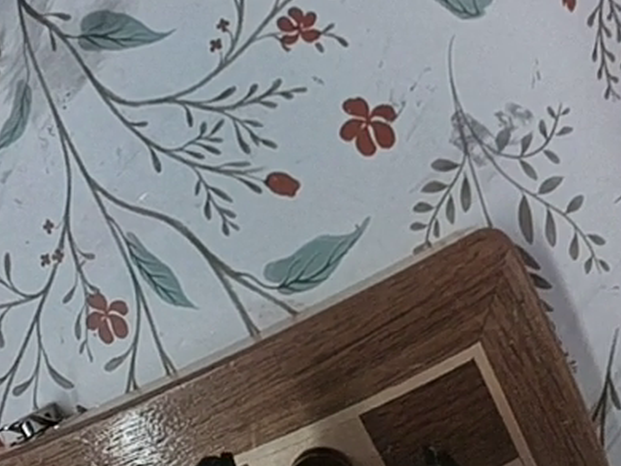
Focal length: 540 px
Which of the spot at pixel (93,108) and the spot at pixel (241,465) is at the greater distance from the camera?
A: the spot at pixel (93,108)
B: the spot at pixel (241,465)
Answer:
A
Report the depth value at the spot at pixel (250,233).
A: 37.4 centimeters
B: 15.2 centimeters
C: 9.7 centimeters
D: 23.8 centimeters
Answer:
B
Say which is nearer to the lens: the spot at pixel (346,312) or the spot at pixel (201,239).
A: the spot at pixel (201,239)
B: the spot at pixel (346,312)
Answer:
B
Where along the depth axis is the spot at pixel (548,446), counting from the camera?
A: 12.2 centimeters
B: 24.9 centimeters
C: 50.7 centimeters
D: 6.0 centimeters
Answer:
A
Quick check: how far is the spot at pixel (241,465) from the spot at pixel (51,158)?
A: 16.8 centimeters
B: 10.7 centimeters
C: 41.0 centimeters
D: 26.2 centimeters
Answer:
B
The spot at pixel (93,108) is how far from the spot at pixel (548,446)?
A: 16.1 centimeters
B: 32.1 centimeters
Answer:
A
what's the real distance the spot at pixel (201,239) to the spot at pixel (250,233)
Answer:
1.4 centimeters
